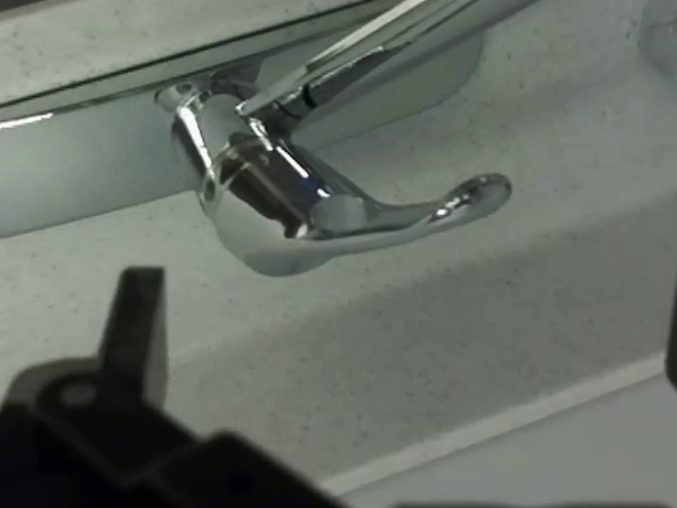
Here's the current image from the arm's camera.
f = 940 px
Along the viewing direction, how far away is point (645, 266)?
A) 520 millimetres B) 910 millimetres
A
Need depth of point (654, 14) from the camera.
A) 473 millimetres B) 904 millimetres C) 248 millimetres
A
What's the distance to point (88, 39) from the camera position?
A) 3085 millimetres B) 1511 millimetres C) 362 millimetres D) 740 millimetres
C
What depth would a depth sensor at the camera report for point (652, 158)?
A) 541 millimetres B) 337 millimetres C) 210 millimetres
A
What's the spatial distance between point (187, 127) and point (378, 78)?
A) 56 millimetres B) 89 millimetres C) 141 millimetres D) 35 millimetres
B
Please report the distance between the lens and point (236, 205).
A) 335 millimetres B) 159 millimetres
A
